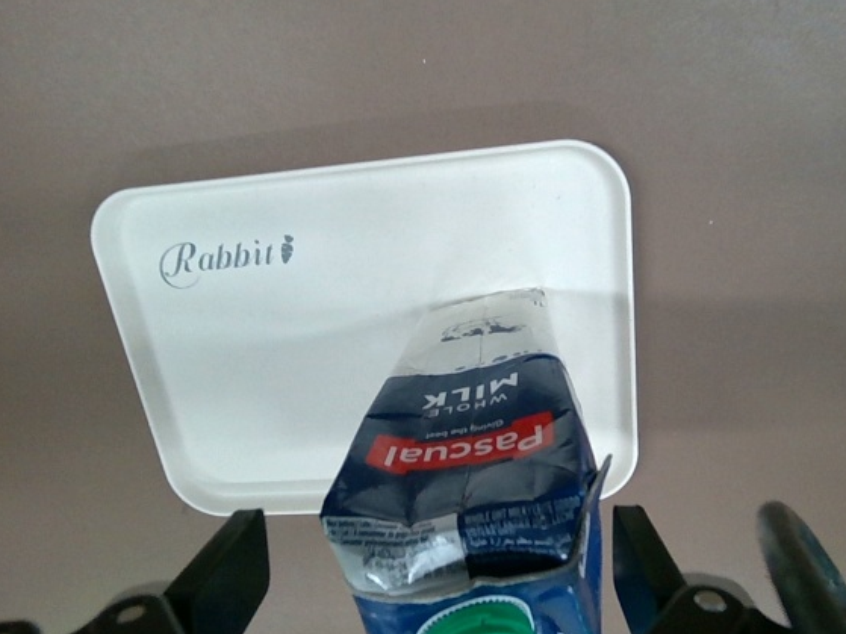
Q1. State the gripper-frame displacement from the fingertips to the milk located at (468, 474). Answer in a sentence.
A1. The end effector reaches the milk located at (468, 474) with its fingertips after moving 8 mm to the right, 13 mm up and 2 mm back.

